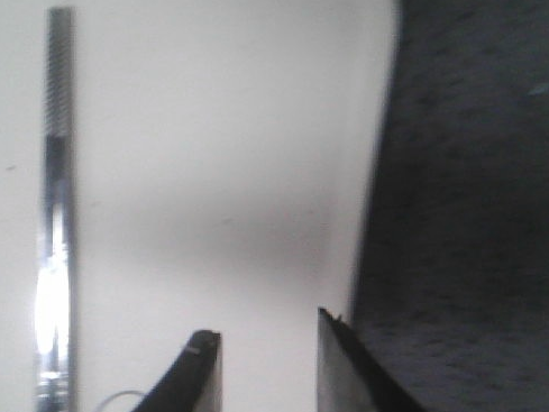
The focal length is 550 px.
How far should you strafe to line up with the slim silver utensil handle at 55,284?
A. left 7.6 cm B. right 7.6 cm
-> A.
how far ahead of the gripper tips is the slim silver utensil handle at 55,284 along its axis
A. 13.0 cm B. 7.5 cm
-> B.
